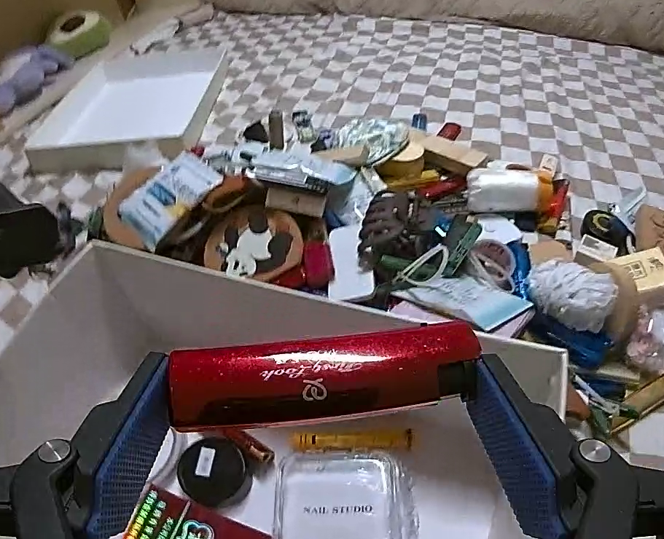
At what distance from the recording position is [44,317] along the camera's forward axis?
260 millimetres

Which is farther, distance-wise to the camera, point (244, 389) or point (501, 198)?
point (501, 198)

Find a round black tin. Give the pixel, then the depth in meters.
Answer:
(212, 470), 0.273 meters

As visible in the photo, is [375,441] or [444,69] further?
[444,69]

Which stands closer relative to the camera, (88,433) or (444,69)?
(88,433)

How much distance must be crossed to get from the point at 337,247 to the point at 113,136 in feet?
1.543

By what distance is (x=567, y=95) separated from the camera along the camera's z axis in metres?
0.630

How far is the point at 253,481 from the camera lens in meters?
0.281

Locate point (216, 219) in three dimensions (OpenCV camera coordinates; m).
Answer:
(-0.115, -0.049, 0.438)

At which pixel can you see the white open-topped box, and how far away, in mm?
(146, 302), 323 mm

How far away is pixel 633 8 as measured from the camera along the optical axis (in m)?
0.687

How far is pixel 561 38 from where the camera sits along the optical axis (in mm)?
806

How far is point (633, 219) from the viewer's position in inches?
15.56

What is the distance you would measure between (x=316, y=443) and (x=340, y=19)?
3.156 ft

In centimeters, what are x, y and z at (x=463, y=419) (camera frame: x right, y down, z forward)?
(8.7, 10.1, 27.9)

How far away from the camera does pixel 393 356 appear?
11.1cm

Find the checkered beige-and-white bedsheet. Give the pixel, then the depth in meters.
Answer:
[649,89], 0.634 meters

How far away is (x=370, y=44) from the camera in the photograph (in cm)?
81.3

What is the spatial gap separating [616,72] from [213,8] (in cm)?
99.7

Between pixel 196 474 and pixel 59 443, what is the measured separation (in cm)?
22.6
